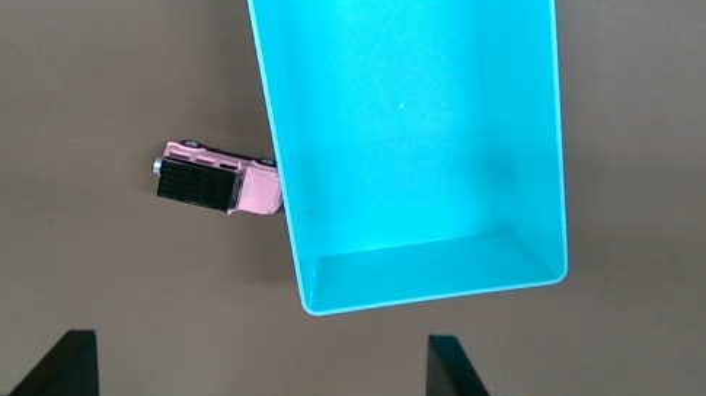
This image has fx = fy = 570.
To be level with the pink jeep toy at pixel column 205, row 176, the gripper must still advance 38.3cm.
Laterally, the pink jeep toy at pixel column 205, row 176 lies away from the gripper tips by 8.1cm to the left.
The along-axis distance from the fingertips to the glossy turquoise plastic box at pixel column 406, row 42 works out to 40.5cm.
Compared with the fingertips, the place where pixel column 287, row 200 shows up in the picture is higher.
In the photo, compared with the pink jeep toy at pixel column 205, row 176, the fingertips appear lower.
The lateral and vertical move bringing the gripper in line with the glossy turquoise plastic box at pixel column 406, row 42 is 11.5cm to the right and 10.8cm up.
